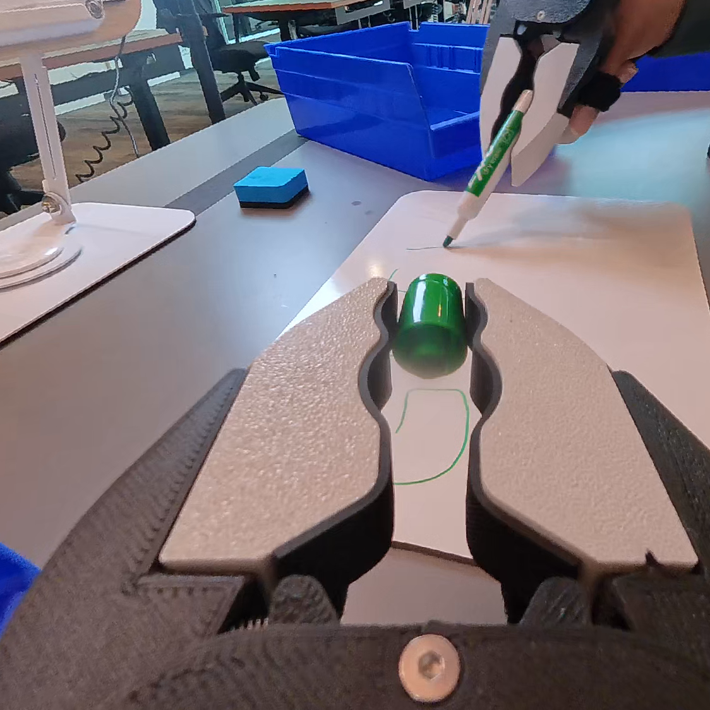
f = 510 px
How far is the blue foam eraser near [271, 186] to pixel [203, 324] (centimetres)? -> 17.7
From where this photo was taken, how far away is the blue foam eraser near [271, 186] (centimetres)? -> 44.6
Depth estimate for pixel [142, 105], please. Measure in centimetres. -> 230.1
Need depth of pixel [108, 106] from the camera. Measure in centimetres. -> 446.9
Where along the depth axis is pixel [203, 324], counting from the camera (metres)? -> 0.325
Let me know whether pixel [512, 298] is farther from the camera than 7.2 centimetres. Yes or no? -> Yes.
